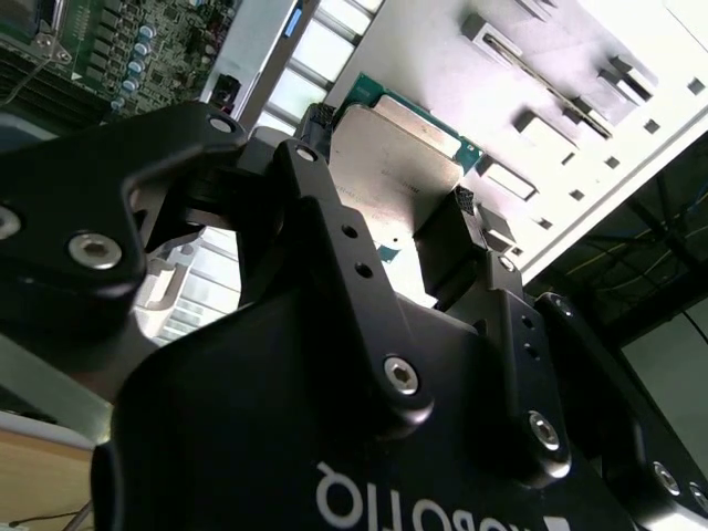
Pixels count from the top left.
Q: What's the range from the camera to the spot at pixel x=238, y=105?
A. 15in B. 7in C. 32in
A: B.
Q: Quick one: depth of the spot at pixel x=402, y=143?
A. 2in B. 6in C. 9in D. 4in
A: B.
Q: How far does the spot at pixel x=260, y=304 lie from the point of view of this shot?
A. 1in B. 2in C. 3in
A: C.
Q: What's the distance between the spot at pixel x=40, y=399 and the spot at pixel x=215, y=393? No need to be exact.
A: 1in
